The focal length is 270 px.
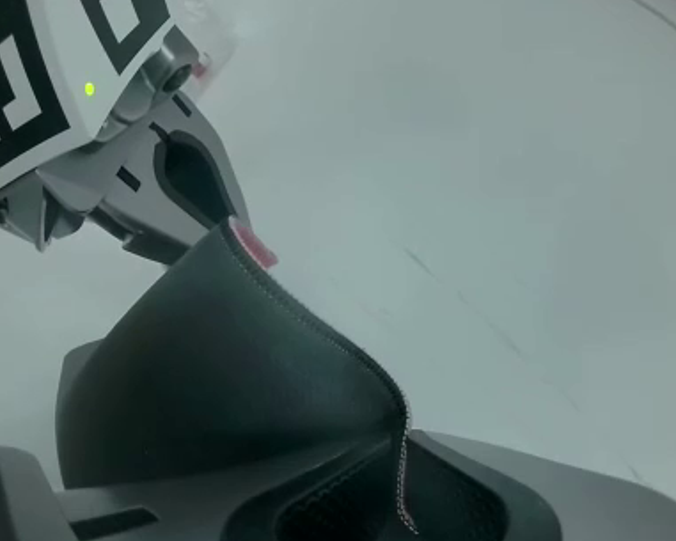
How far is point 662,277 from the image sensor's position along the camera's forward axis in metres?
0.274

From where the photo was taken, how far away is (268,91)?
2.620 ft

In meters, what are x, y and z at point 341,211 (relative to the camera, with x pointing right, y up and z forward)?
(0.006, 0.135, 0.626)

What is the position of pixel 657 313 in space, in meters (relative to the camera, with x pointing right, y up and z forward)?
(0.595, -0.066, 0.274)

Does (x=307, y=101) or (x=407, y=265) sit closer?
(x=407, y=265)

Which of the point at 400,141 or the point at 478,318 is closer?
the point at 478,318

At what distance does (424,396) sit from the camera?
49.6cm

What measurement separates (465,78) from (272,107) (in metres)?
0.553

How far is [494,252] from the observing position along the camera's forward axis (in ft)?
1.491

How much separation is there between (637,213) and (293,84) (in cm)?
93.6

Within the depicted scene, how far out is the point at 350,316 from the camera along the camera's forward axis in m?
0.595

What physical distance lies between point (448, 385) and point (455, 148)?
50.1 centimetres

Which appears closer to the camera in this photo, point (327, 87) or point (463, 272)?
point (463, 272)

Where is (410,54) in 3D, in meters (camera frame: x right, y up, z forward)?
(0.148, 0.552, 0.571)

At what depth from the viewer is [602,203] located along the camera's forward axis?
0.350 metres

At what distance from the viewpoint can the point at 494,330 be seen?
1.446ft

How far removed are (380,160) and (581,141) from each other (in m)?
0.436

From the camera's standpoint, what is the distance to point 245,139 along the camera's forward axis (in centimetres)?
82.1

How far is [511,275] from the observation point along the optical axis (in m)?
0.433

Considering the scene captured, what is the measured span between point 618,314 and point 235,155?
3.574 feet

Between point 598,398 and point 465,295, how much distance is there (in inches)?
13.76
